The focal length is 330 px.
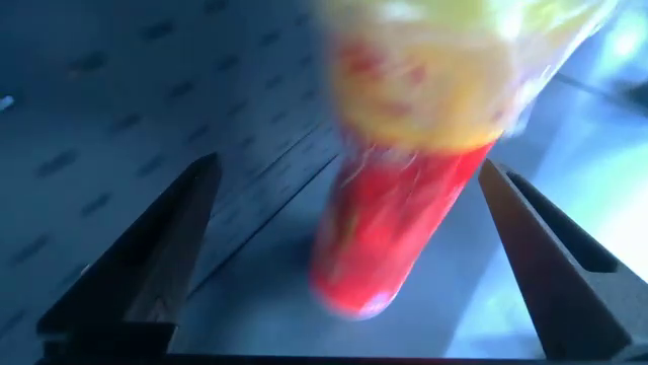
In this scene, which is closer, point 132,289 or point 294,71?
point 132,289

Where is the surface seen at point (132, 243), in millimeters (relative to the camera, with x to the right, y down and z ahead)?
(-47, 14, 82)

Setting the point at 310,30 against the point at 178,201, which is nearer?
the point at 178,201

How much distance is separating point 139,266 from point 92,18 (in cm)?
7.0

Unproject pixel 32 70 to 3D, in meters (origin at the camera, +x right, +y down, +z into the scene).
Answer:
(-0.078, -0.031, 0.087)

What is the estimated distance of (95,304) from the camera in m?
0.068

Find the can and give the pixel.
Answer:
(405, 193)

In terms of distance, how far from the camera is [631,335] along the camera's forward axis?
6.4cm

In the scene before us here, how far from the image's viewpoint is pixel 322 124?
23.5cm

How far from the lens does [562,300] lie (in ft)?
0.264

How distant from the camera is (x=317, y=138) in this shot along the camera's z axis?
242 millimetres

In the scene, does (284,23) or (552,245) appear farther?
(284,23)

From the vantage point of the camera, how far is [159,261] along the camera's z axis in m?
0.080

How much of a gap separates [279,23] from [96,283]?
0.124m

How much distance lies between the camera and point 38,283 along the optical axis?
0.126 m

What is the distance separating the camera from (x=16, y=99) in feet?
0.289

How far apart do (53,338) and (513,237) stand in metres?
0.119

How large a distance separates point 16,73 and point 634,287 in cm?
15.8
